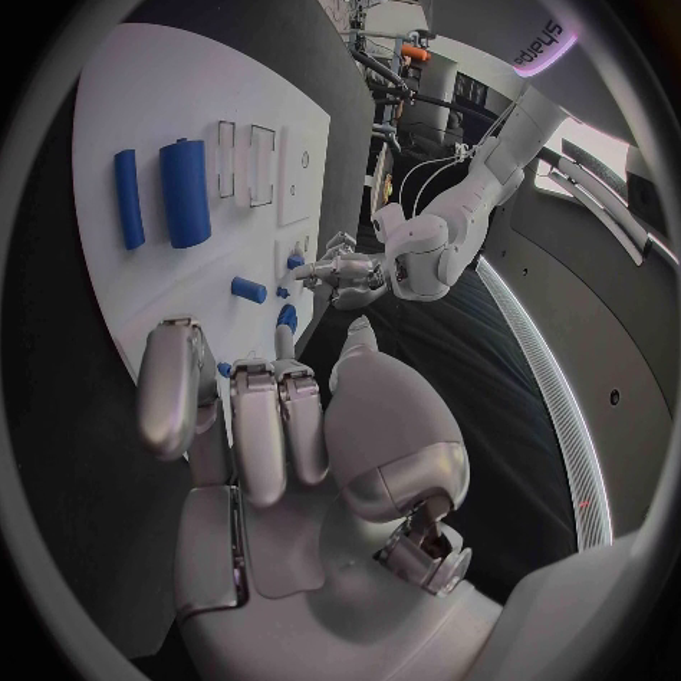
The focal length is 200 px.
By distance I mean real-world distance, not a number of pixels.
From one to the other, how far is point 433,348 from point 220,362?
1.199 meters

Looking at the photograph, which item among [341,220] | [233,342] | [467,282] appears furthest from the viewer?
[467,282]

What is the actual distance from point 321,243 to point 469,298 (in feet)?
6.657

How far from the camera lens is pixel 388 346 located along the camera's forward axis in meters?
1.085

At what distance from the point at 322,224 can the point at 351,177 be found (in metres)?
0.217

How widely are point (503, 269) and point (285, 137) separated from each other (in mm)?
2921

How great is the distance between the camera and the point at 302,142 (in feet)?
0.717

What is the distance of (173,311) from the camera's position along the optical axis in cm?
12.1

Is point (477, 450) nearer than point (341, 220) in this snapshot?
No

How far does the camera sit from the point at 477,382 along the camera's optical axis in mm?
1009

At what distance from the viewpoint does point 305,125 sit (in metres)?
0.210

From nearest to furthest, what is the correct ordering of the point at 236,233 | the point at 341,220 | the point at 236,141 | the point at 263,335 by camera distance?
the point at 236,141 < the point at 236,233 < the point at 263,335 < the point at 341,220

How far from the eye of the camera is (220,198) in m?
0.136

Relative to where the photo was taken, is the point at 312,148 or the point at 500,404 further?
the point at 500,404

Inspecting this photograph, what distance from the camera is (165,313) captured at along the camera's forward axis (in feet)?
0.378

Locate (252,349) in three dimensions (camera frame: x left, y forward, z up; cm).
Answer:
(12.6, 26.0, -1.1)

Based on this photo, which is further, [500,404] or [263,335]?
[500,404]

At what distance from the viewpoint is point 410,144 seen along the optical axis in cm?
186.3

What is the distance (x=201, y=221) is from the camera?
10.1cm

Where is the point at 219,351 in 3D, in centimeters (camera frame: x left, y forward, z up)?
(13.3, 18.8, -1.0)

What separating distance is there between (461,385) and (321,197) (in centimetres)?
105.8

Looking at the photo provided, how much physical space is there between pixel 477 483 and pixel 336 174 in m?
1.009

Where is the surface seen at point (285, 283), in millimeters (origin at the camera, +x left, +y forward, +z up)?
(91, 308, 75)
